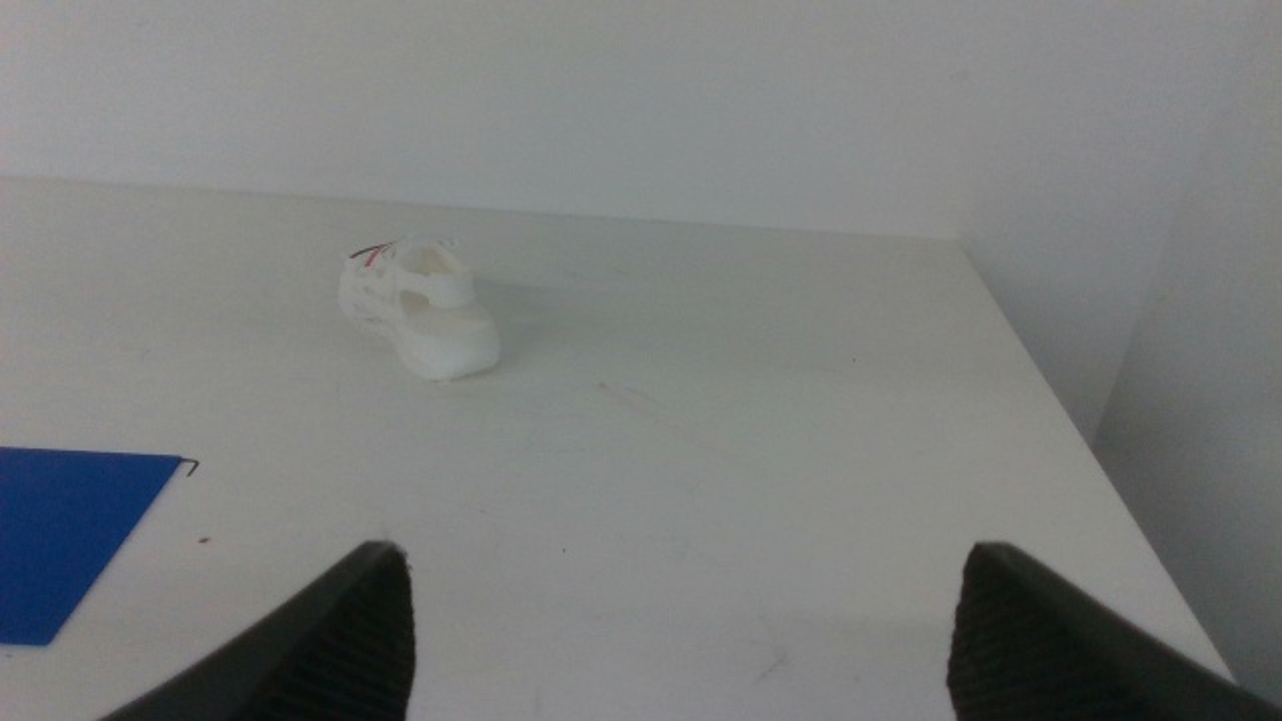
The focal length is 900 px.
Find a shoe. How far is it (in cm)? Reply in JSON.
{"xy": [407, 297], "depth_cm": 44.8}
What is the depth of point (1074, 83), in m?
0.577
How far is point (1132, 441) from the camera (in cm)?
64.7
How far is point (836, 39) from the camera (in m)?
0.568
